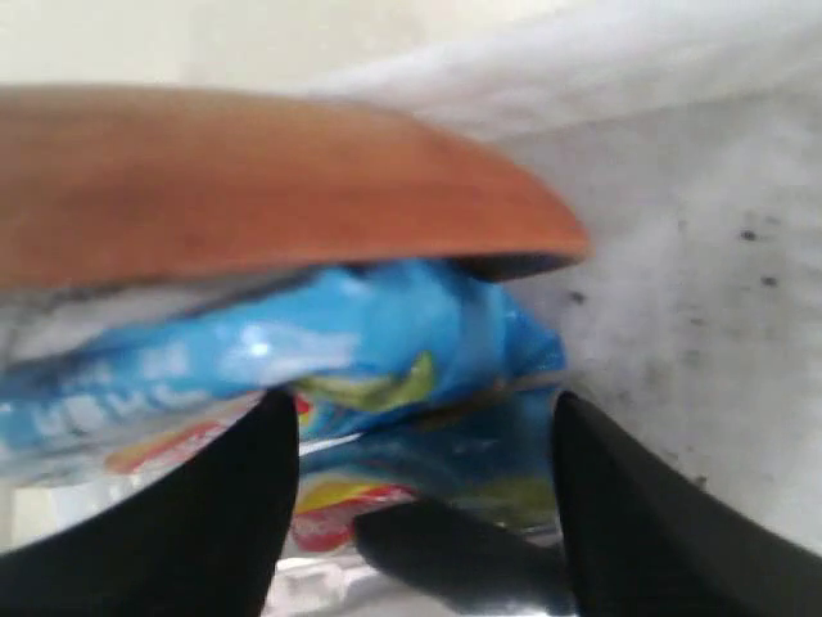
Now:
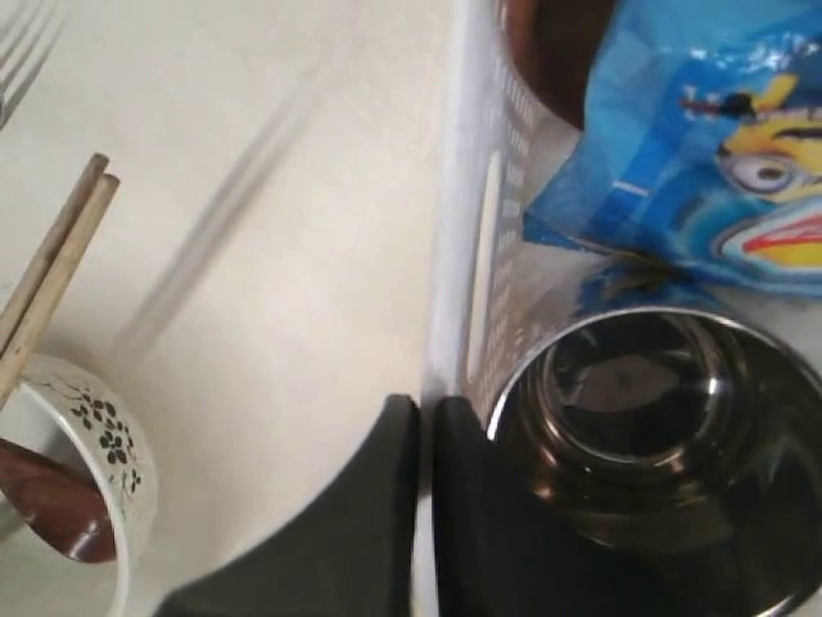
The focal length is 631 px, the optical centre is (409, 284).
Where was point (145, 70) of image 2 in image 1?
out of view
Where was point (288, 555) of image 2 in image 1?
on the gripper
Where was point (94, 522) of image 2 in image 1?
out of view
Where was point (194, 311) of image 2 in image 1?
[21, 516]
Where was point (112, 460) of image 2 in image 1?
out of view
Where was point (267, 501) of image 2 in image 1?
out of view
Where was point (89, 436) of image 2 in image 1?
out of view
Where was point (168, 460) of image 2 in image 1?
out of view
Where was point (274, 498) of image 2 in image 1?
out of view
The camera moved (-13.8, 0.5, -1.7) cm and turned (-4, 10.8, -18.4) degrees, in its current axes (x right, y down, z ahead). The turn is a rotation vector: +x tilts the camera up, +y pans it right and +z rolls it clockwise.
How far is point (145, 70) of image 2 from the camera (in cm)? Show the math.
Same point in image 1: out of view, so can't triangulate
Estimated depth ~ 22.6 cm
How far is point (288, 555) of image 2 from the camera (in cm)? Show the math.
Same point in image 1: it moves with the camera, so can't triangulate
Estimated depth ~ 6.5 cm
